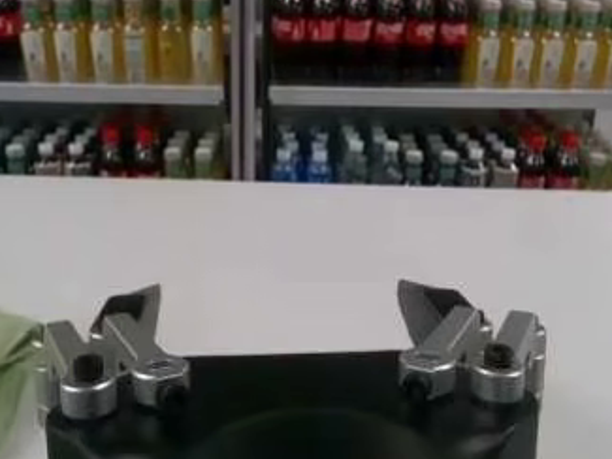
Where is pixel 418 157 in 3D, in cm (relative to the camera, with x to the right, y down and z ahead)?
(25.1, -16.2, 137.7)

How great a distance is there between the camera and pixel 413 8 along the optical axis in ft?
4.228

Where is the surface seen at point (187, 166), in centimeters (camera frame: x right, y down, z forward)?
(-27.1, -14.4, 139.9)

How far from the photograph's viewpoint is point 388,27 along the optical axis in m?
1.292

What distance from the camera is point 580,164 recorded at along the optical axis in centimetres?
137.8

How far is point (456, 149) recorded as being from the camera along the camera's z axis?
58.39 inches

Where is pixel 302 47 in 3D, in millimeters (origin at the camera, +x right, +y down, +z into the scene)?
(-9, -392, 1314)

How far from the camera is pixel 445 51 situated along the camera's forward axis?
4.334 feet

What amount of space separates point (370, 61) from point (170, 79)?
438mm

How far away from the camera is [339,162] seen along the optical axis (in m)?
1.402

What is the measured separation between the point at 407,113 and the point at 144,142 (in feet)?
2.162

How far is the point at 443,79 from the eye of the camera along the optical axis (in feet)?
4.437

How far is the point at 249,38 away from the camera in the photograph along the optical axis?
1207 millimetres

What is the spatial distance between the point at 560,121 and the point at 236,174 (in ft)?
2.793

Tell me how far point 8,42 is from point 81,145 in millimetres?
264

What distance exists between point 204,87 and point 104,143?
0.872 ft

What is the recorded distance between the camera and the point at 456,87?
4.357 feet

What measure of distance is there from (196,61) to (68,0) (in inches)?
11.58
